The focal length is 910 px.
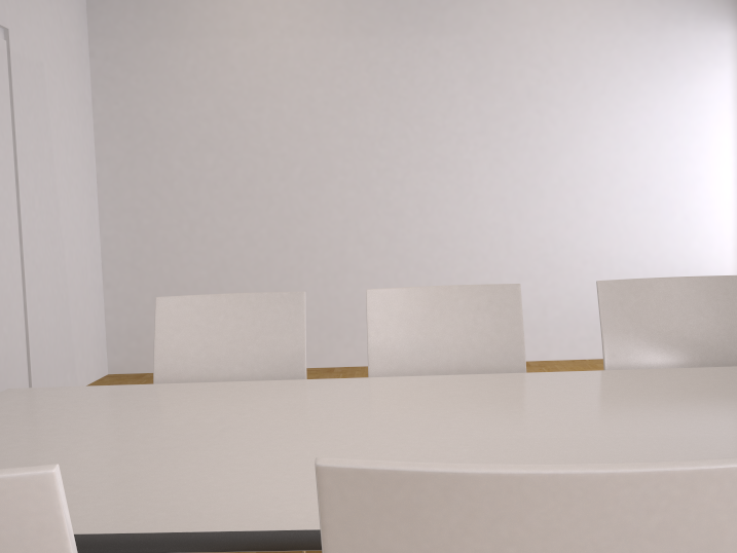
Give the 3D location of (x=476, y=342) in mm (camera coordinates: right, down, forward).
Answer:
(327, 201, 2779)

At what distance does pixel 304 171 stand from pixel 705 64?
10.4 ft

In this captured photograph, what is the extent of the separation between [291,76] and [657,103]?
2.82m

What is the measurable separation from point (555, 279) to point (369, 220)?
1.52 m

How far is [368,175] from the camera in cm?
716

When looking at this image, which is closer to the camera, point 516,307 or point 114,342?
point 516,307

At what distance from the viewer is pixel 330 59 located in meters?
7.12

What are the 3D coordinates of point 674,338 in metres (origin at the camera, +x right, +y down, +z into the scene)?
(0.92, 0.19, 2.76)

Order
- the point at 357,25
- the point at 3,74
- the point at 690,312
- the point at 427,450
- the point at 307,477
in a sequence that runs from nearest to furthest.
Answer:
1. the point at 307,477
2. the point at 427,450
3. the point at 690,312
4. the point at 3,74
5. the point at 357,25

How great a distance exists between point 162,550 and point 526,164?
6.21 metres

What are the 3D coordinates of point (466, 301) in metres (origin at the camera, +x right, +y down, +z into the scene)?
(0.30, 0.08, 2.82)

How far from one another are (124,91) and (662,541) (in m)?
6.99

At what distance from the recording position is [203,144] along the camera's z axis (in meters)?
7.19

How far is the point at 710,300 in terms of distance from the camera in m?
2.79

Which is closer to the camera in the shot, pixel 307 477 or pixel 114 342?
pixel 307 477

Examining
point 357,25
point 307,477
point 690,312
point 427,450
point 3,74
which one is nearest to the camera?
point 307,477

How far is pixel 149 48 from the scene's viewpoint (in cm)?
716

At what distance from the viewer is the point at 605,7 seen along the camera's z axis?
23.1 ft

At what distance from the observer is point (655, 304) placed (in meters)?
2.79

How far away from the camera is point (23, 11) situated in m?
5.90

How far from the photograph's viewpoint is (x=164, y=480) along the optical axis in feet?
4.85

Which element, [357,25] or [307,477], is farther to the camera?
[357,25]

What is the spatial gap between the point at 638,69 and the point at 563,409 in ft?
18.7
